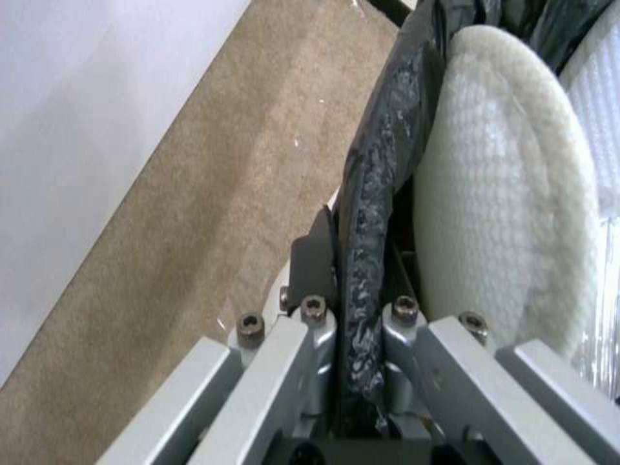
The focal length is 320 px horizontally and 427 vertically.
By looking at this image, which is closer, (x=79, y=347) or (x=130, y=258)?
(x=79, y=347)

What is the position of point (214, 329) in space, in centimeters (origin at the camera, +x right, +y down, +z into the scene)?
(-14.1, 10.9, 47.5)

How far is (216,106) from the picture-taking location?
60.8 centimetres

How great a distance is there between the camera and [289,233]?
57.5 centimetres

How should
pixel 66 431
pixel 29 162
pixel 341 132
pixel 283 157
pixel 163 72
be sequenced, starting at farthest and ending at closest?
1. pixel 341 132
2. pixel 283 157
3. pixel 163 72
4. pixel 66 431
5. pixel 29 162

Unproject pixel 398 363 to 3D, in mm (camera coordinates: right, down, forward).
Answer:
(27, 30, 96)

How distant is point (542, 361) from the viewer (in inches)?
2.95

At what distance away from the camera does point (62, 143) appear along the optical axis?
306 millimetres

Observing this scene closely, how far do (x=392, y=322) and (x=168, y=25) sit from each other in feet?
1.45

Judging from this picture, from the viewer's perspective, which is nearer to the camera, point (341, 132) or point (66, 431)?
point (66, 431)

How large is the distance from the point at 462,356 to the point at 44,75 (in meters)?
0.33

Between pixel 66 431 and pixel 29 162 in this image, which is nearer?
pixel 29 162

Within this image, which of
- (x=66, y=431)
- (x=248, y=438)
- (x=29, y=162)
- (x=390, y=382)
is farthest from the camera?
(x=66, y=431)

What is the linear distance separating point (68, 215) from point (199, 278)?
0.18 metres

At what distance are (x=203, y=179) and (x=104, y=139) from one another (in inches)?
7.29

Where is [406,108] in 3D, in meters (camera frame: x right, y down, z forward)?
(0.035, -0.033, 0.113)

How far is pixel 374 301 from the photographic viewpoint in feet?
0.32

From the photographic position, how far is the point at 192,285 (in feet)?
1.59

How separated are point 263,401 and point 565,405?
6.5cm

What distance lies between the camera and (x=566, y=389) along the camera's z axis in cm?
6.9

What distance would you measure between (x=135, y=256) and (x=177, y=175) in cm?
12.4

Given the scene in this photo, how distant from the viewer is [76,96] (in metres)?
0.30

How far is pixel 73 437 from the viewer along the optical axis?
378 millimetres
